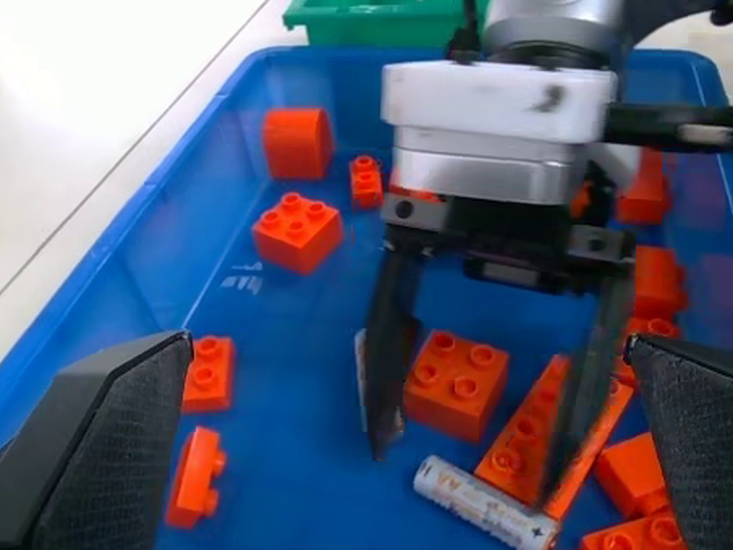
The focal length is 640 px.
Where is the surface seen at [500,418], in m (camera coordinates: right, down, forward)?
(0.048, 0.052, 0.226)

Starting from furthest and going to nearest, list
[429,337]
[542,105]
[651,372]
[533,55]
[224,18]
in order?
[224,18] → [429,337] → [533,55] → [542,105] → [651,372]

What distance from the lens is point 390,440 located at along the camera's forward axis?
0.714ft

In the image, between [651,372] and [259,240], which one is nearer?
[651,372]

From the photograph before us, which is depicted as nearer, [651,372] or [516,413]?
[651,372]

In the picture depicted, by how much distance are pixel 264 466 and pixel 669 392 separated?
15.9cm

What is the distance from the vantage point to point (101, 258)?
0.728 ft

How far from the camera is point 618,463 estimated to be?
0.195 m

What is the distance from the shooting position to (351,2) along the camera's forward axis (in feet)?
1.465

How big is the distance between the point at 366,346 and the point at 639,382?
4.92 inches

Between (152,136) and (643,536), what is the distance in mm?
360

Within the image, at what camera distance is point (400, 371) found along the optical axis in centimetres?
21.7

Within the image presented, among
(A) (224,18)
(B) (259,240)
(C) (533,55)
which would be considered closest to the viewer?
(C) (533,55)

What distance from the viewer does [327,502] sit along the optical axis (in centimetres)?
20.6

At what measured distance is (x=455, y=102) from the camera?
15.0cm

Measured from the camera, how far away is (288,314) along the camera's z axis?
0.895 ft

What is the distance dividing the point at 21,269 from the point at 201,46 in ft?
0.905

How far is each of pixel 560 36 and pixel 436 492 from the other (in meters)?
0.139

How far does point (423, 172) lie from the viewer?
0.532 ft

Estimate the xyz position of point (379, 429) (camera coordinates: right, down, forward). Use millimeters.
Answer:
(4, 53, 213)

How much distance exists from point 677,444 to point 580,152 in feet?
0.295

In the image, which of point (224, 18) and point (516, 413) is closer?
point (516, 413)

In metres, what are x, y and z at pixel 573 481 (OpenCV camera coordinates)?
(0.064, 0.065, 0.196)
